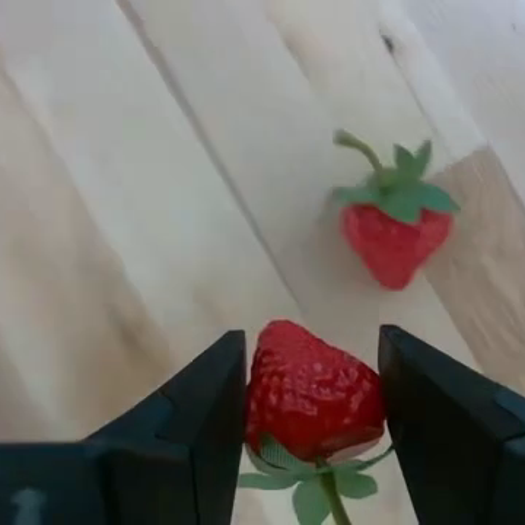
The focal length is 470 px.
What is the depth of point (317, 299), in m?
0.160
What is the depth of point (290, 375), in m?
0.094
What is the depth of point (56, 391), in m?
0.150
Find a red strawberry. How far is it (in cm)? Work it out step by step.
Pixel: (312, 394)
Opposite edges: (307, 459), (326, 342)
Size in the image = √((326 - 307)² + (459 - 342)²) = 119 px
True size ≈ 2.4 cm
Depth = focal length · true size / size in the image = 470 · 2.4 / 119 = 9.5 cm
